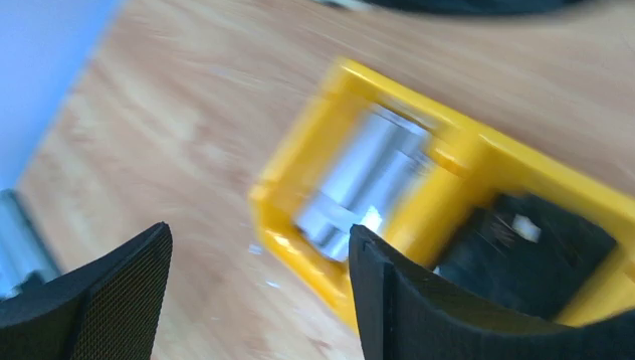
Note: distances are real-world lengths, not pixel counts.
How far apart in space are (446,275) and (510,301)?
46 mm

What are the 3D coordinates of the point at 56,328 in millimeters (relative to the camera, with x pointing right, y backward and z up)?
(-44, -69, -25)

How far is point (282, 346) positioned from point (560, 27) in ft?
1.18

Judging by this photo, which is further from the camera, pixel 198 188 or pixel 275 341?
pixel 198 188

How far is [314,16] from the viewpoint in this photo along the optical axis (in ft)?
1.57

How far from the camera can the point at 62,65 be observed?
0.69 m

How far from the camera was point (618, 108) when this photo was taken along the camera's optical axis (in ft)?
1.08

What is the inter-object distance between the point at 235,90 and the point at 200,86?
0.200ft

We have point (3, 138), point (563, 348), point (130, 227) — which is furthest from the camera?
point (3, 138)

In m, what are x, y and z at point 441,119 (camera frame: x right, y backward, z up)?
(0.085, -0.307, 0.042)

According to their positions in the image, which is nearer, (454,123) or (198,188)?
(454,123)

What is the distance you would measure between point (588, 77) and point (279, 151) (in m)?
0.27

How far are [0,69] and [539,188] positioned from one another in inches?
29.04

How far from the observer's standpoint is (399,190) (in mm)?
377

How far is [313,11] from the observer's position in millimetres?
482

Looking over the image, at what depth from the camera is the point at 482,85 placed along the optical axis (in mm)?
378

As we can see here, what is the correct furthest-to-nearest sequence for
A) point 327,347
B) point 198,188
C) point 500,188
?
point 198,188
point 327,347
point 500,188

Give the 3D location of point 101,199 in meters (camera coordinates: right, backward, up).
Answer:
(-0.304, -0.584, -0.028)

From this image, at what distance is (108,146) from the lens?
605mm

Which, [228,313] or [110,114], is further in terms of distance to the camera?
[110,114]

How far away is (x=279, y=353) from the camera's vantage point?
40.6 cm

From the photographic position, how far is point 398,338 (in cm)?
9.1

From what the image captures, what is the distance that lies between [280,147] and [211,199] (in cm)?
10.5
